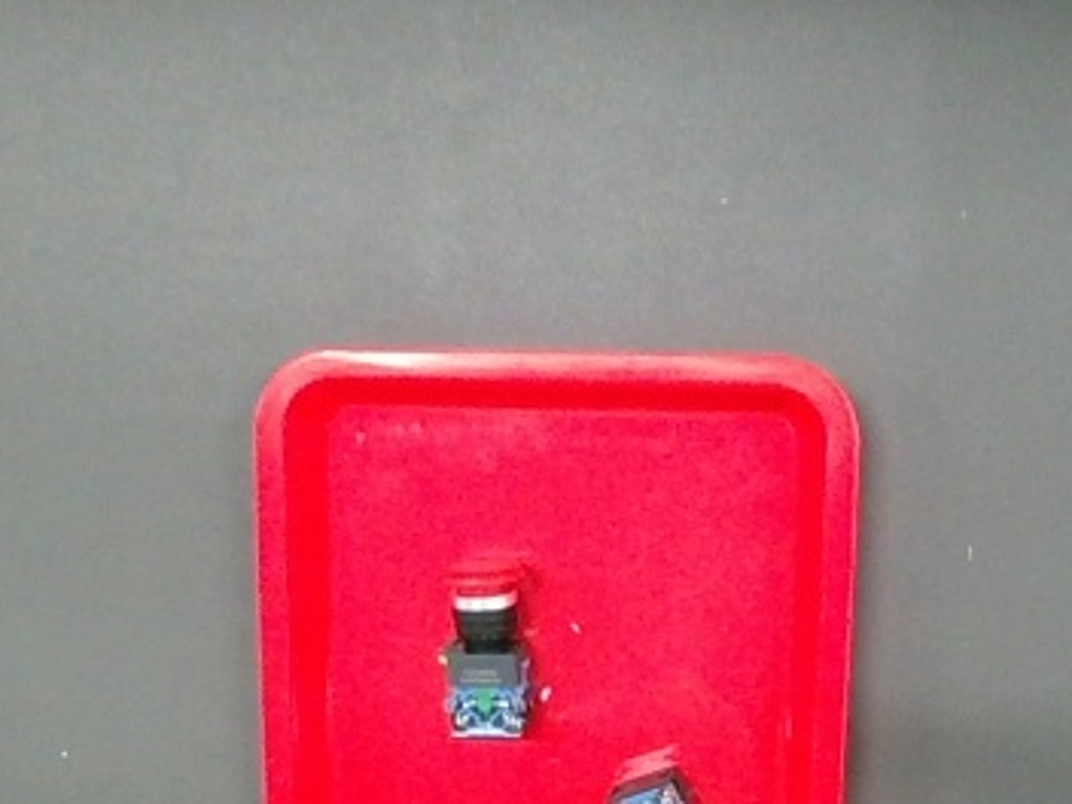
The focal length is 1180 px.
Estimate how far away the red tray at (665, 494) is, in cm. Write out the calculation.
Physical size ≈ 27.0 cm
Edges: (262, 714), (844, 721)
Size in pixels = √((844 - 262)² + (721 - 714)²) = 582 px
Distance from the camera = focal length × physical size / size in pixels = 1180 × 27.0 / 582 = 54.7 cm
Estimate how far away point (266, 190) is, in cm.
53.3
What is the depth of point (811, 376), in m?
0.50
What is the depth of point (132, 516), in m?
0.56
